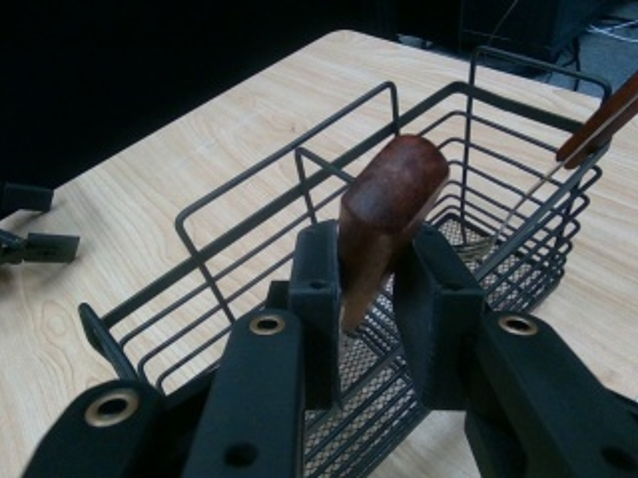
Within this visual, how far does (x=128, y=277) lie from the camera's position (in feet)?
1.154

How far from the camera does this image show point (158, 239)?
37.6 centimetres

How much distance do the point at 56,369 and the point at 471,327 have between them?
1.047 ft

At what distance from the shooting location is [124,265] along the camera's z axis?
36.1 centimetres

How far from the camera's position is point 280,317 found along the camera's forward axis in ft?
0.245

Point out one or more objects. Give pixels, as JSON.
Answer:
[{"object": "black wire basket", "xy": [230, 249]}]

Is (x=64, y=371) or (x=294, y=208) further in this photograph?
(x=294, y=208)

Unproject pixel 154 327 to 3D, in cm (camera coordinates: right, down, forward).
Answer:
(-11.8, 6.4, 31.2)

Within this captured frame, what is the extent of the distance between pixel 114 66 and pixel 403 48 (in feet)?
1.531

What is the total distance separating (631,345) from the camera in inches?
9.44

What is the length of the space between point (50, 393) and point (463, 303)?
1.025ft

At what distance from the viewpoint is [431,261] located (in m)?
0.085

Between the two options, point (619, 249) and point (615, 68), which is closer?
point (619, 249)

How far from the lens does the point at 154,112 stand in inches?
30.33

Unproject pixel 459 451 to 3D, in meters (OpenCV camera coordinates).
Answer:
(0.073, 0.110, 0.221)

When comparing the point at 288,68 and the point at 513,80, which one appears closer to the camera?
the point at 513,80

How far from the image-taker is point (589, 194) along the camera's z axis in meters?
0.320

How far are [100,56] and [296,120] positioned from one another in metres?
0.413
